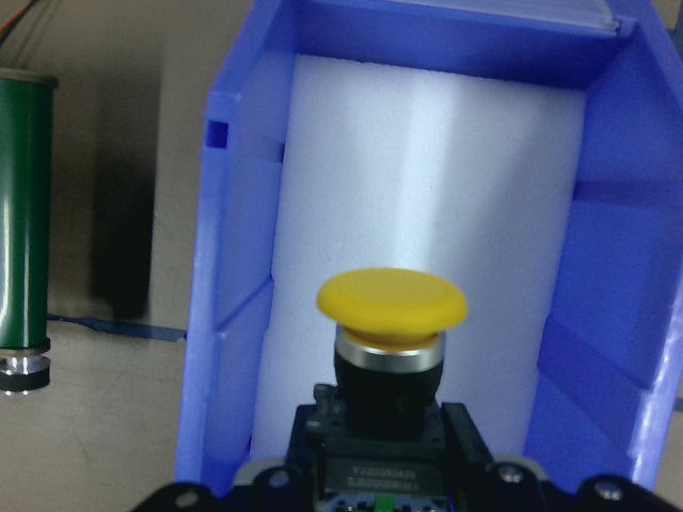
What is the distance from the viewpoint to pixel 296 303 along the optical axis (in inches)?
12.26

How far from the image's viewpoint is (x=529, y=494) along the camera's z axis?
0.107 m

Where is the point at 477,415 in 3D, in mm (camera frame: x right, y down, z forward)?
(85, 102, 316)

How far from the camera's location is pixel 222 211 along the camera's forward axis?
196 millimetres

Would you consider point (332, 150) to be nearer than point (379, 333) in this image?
No

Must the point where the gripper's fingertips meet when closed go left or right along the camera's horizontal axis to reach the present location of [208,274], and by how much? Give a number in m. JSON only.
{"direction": "left", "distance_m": 0.066}

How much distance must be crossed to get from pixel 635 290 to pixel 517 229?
84 millimetres

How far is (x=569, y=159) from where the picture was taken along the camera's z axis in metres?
0.294

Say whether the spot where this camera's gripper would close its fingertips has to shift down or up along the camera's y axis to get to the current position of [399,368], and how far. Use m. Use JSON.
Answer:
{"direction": "up", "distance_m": 0.029}

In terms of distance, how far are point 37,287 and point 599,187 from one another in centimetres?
31.8

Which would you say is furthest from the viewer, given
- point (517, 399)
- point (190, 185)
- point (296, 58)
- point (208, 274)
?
point (190, 185)

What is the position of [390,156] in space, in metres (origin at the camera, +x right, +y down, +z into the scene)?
(0.028, -0.060, 0.298)

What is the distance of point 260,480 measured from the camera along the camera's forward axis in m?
0.112

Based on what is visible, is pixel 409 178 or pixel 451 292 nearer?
pixel 451 292

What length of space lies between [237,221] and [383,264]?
0.118 m

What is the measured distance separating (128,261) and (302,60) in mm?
181

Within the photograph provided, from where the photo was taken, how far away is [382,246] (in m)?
0.305

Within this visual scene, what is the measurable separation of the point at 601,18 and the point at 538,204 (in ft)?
0.335

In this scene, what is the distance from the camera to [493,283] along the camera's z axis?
0.305 meters

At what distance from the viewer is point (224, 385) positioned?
0.226 m

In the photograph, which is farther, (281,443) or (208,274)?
(281,443)

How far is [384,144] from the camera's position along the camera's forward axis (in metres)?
0.298

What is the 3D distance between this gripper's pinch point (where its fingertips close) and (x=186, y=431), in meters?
0.094

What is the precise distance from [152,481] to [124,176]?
0.737 ft

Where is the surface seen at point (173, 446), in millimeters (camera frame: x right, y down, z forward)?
(-125, 140, 364)

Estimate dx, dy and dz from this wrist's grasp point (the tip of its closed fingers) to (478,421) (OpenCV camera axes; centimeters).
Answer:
(7.4, 4.8, 15.7)

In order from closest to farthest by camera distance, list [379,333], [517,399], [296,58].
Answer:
[379,333], [296,58], [517,399]
